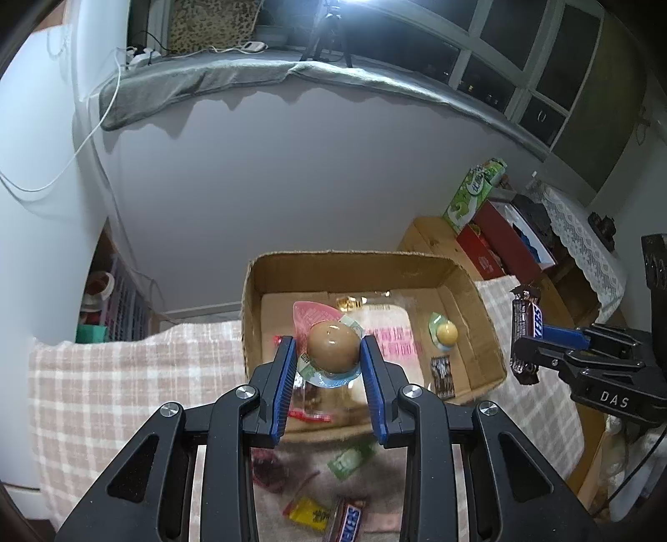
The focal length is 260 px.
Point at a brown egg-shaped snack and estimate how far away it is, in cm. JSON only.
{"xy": [332, 347], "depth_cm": 11.2}
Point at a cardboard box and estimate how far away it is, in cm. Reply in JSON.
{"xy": [279, 279], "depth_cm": 27.4}
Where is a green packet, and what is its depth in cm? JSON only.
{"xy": [353, 458], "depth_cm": 19.9}
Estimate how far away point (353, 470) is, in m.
0.194
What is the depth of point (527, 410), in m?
0.253
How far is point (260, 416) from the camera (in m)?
0.071
